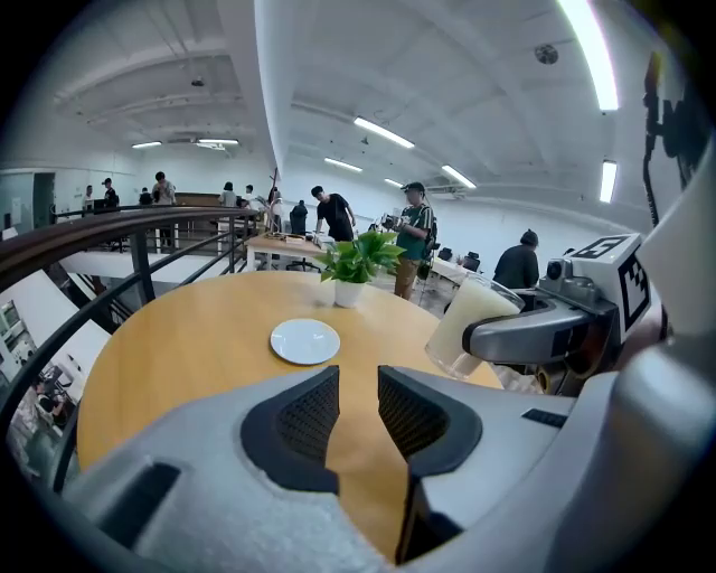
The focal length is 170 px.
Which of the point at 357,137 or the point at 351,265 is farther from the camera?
the point at 357,137

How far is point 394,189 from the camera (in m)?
5.970

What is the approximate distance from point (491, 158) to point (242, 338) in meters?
5.387

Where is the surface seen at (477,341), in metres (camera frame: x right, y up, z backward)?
(0.077, -0.037, -0.094)

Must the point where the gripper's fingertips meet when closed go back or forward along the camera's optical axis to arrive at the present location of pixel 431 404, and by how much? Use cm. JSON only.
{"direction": "back", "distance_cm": 5.2}

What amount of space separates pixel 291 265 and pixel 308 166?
13.083 feet

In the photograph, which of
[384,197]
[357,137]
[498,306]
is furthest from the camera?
[384,197]

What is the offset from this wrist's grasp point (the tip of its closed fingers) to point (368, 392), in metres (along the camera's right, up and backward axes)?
(0.011, -0.142, -0.168)

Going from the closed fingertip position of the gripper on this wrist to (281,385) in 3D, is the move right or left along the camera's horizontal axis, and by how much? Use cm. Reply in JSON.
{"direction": "left", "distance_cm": 4.5}

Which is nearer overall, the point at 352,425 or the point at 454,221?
the point at 352,425

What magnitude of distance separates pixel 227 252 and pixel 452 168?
4.472 m

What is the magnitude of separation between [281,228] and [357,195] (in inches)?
159.41

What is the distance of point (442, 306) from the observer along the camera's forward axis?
321.2cm

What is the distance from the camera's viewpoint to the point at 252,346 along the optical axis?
0.308 metres

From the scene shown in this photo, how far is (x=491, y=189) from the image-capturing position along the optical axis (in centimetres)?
380.2

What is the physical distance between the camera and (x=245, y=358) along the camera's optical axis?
275mm

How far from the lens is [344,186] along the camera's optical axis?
5.410 m

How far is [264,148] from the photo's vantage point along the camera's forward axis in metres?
2.266

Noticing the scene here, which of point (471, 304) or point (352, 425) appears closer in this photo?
point (471, 304)

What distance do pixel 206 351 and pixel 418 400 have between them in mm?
383

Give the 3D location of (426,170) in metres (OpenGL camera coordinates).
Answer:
(2.221, 3.719, -4.647)

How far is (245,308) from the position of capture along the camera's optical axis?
0.422 metres

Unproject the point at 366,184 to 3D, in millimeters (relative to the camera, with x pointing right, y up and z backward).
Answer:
(298, 3681, -5603)

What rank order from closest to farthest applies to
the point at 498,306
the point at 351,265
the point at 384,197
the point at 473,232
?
the point at 498,306 → the point at 351,265 → the point at 473,232 → the point at 384,197

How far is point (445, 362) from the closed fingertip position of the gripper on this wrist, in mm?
64

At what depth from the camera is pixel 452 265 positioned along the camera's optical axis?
291.6cm

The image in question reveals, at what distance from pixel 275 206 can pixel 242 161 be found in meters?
4.840
